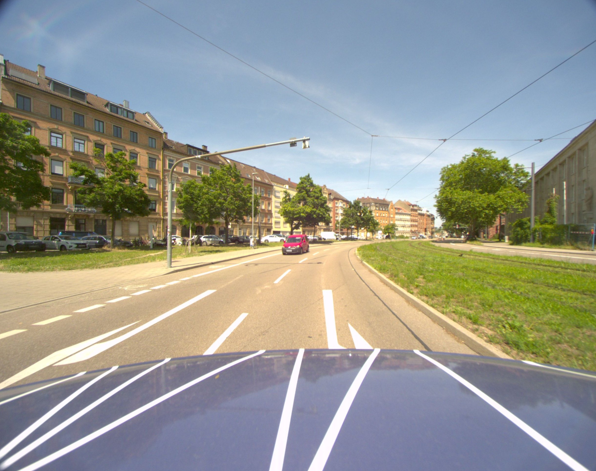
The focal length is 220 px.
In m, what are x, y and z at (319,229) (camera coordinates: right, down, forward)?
(7.91, -2.20, 79.71)

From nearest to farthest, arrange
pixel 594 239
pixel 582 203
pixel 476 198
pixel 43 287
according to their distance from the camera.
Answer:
pixel 43 287 → pixel 594 239 → pixel 582 203 → pixel 476 198

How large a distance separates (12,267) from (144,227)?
27193 mm

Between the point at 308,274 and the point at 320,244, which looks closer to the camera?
the point at 308,274

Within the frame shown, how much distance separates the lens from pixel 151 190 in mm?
36271

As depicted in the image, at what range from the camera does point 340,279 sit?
27.4 ft

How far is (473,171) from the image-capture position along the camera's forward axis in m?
40.8

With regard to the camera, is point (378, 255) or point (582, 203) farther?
point (582, 203)

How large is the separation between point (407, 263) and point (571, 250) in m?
16.9

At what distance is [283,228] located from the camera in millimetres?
63236

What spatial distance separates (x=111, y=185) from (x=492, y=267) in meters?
26.4

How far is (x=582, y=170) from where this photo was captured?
82.1ft

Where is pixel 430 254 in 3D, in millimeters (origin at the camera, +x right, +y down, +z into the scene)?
(9914, 1412, 16381)

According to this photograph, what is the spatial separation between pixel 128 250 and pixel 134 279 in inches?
599

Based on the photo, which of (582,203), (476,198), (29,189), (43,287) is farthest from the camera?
(476,198)

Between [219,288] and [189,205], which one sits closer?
[219,288]

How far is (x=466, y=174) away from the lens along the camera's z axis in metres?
40.2

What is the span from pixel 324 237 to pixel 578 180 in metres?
40.1

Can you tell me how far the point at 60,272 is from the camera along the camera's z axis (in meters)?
9.92

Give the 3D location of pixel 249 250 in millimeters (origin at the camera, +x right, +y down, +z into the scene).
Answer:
(-5245, 1619, 24372)

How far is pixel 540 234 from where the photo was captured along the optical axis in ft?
76.0

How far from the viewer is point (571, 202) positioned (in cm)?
2749

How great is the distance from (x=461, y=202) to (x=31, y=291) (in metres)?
47.2
